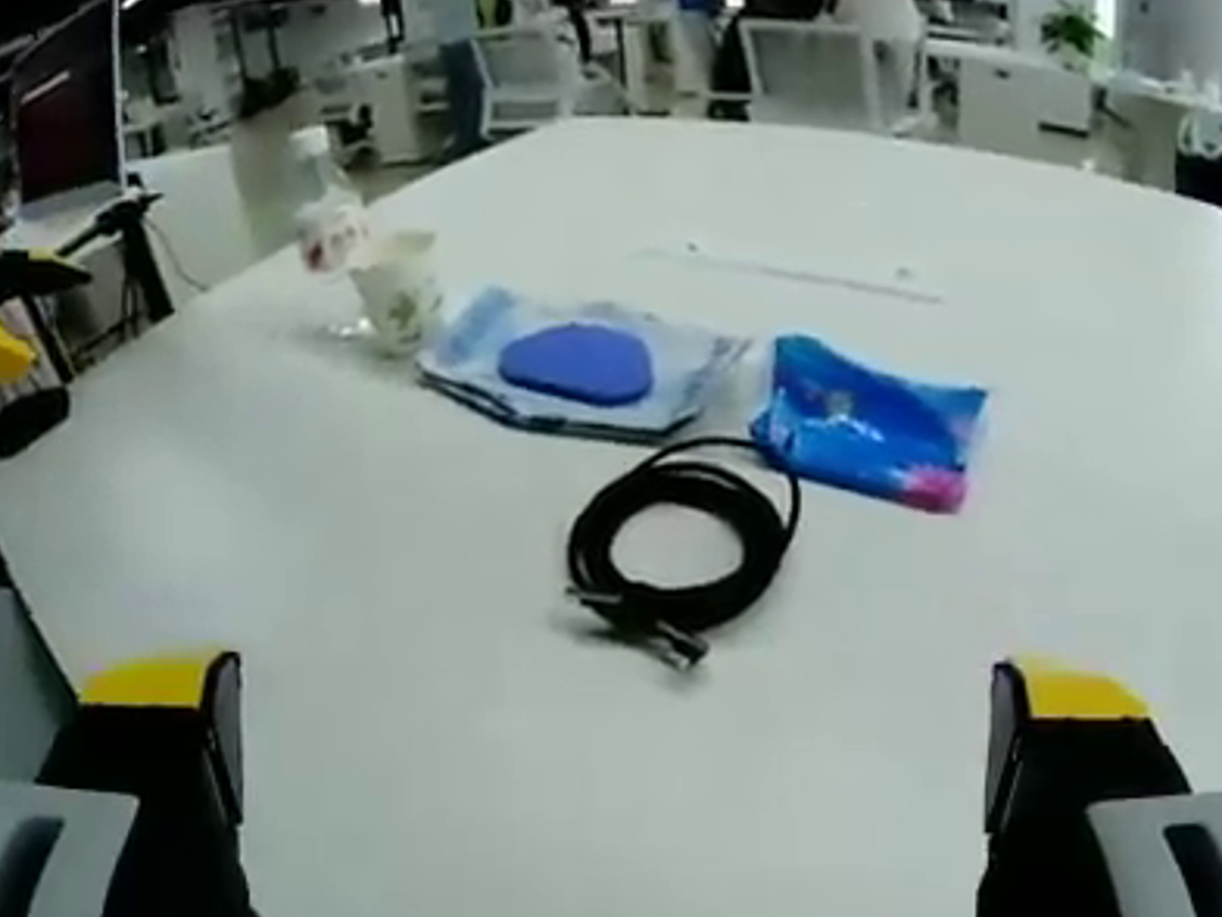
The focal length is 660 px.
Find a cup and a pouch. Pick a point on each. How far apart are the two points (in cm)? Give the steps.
Cup: pixel (397, 288), depth ~ 45.9 cm
Pouch: pixel (578, 366), depth ~ 43.8 cm
Gap across the image ~ 14.5 cm
Depth gap = 45.9 - 43.8 = 2.1 cm
Total distance = sqrt(gap across the image**2 + depth gap**2) = sqrt(14.5**2 + 2.1**2) = 14.7 cm
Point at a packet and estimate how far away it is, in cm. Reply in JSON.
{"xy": [871, 425], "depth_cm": 35.4}
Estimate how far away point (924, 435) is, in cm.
33.9
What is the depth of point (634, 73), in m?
3.747
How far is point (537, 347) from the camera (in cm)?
46.2
